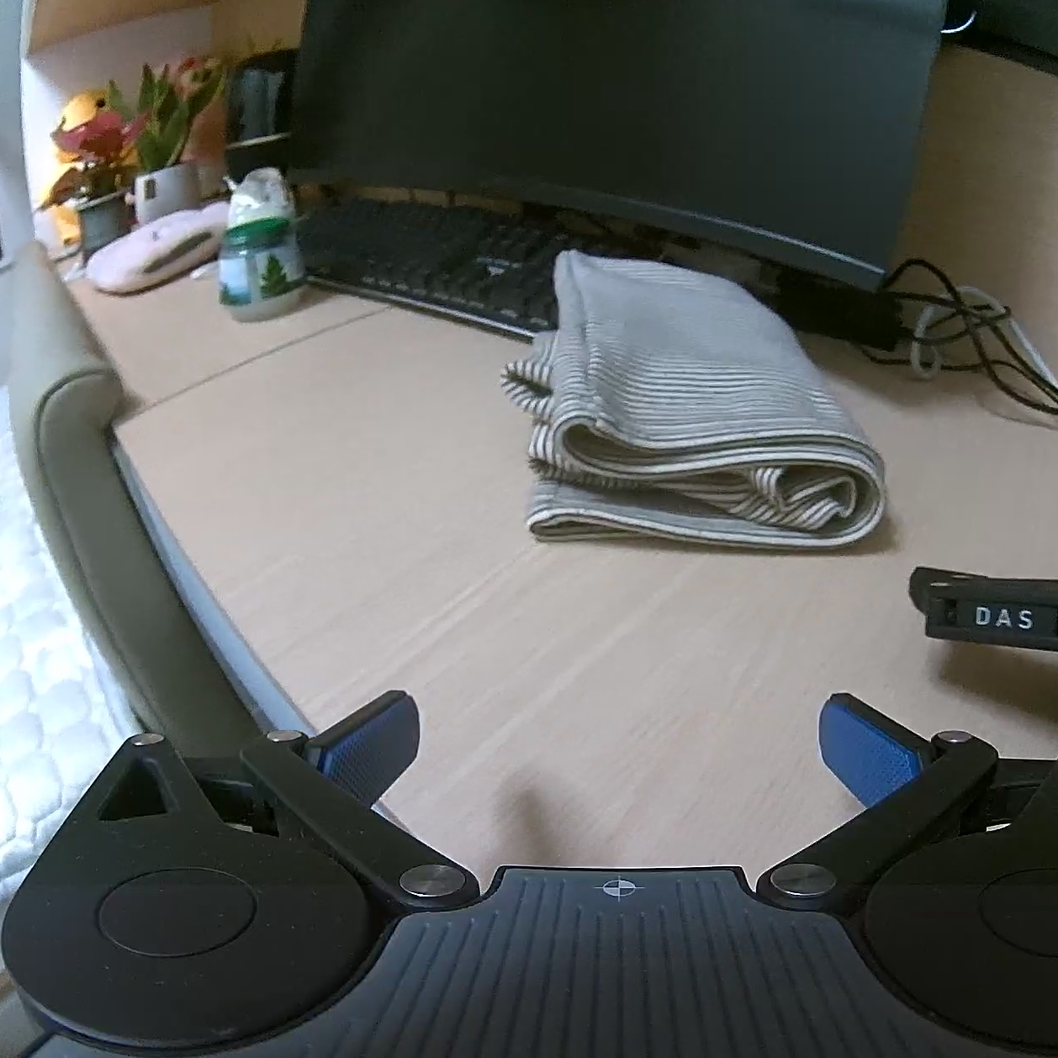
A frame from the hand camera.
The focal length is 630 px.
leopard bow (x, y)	Not in frame
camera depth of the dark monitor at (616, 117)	0.36 metres
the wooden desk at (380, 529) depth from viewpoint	0.27 metres
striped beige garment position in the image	(691, 411)
